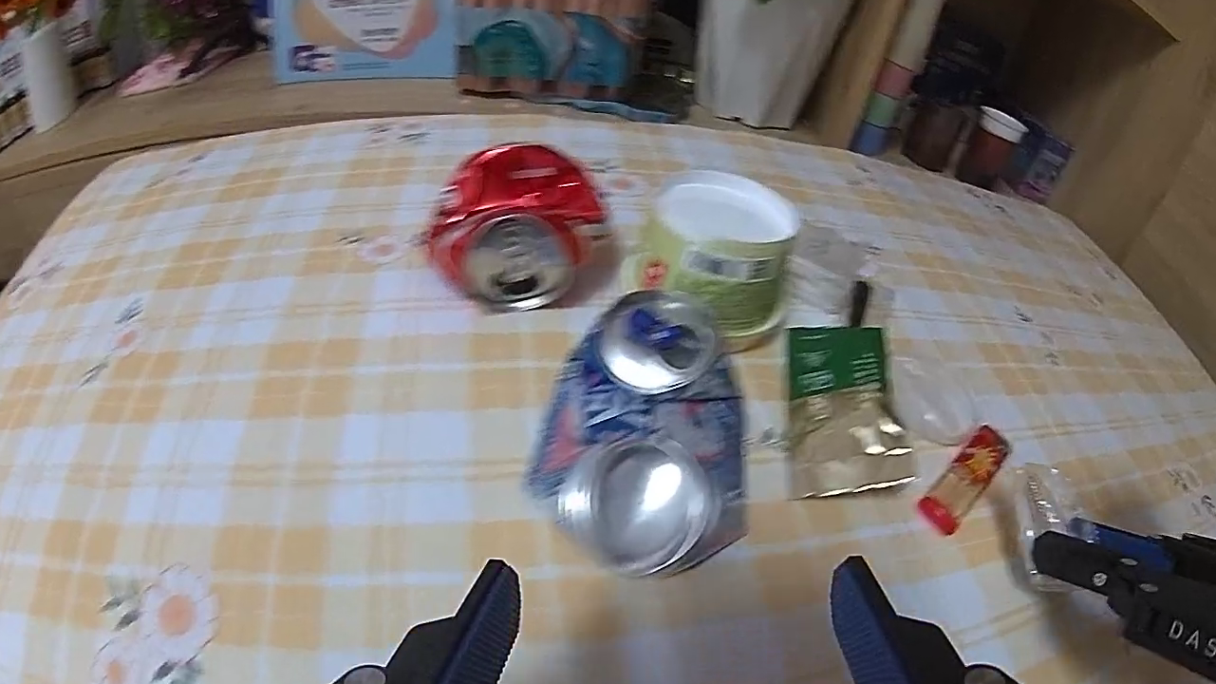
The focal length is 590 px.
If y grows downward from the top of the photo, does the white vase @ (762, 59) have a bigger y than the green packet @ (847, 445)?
no
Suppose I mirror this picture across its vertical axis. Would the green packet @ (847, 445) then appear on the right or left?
left
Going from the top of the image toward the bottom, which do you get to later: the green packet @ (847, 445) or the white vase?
the green packet
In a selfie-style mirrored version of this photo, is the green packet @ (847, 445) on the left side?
yes
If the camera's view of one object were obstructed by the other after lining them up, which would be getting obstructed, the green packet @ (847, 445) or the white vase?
the white vase
